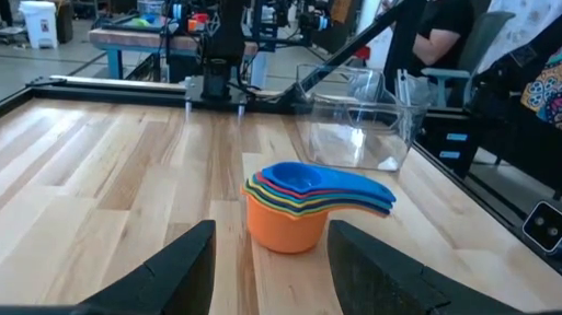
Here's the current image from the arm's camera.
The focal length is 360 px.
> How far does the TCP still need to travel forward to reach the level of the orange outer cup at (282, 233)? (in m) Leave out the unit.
0.207
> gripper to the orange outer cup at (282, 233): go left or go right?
right
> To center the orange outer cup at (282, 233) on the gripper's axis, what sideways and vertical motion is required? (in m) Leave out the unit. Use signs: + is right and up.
(0.025, -0.114)
